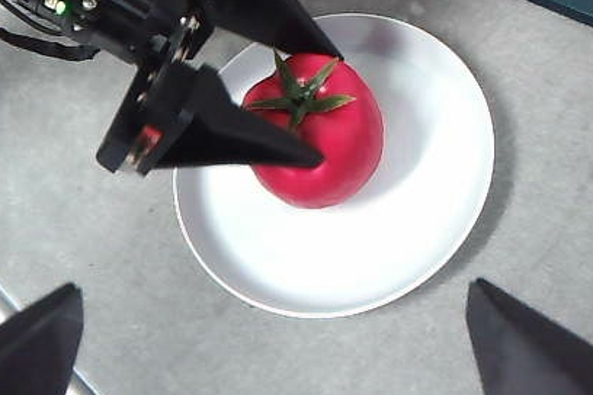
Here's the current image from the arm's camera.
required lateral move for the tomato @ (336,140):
Right
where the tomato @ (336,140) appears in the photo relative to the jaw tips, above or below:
Above
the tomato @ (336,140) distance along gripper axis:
20 centimeters
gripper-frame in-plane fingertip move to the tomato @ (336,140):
Right: 3 centimeters, down: 4 centimeters
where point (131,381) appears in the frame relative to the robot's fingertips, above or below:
Below
